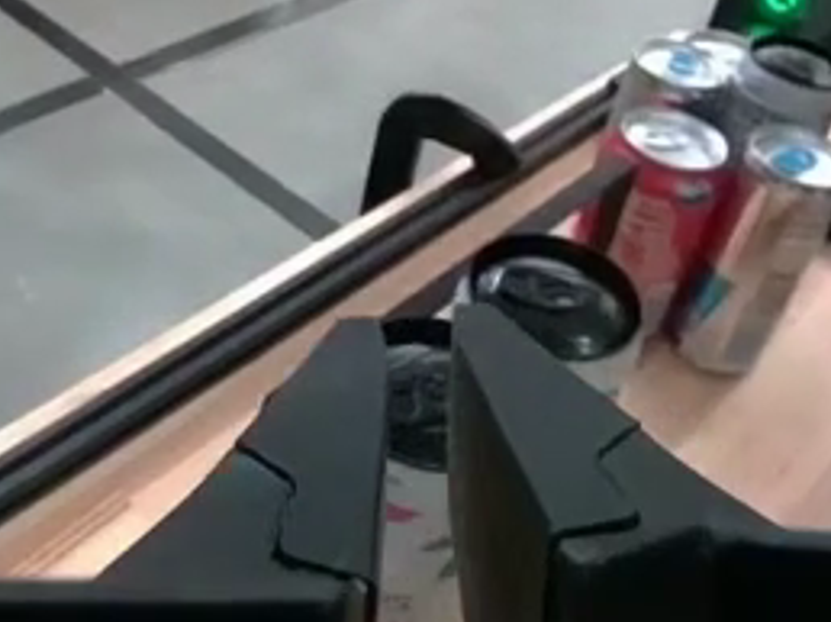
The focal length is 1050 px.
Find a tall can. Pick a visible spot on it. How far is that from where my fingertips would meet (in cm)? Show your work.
Where the fingertips would meet: at (386, 368), depth: about 11.0 cm
Tall can: at (645, 227), depth: about 54.1 cm
Ahead = object depth - fingertip depth = 54.1 - 11.0 = 43.1 cm
Right of the fingertips: about 17.4 cm
Down from the fingertips: about 0.3 cm
Straight-line distance = sqrt(ahead^2 + right^2 + down^2) = sqrt(43.1^2 + 17.4^2 + 0.3^2) = 46.5 cm
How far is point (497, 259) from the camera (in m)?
0.324
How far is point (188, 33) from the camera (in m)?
2.546
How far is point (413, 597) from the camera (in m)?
0.289
